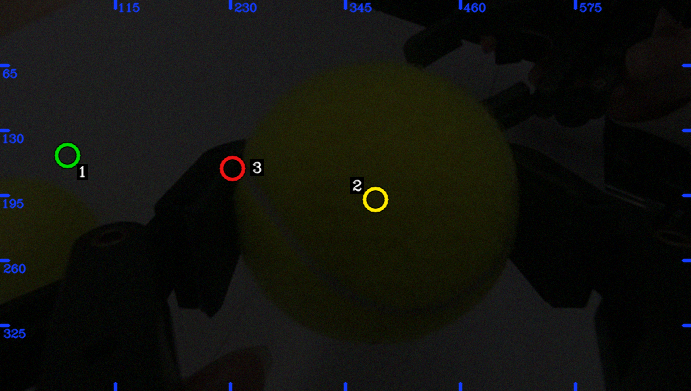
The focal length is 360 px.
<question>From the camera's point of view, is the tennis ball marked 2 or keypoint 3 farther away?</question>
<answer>keypoint 3</answer>
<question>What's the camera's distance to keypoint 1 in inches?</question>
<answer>Roughly 9.2 in.</answer>
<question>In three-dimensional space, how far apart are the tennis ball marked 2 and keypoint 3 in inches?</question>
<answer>1.6 in or so.</answer>
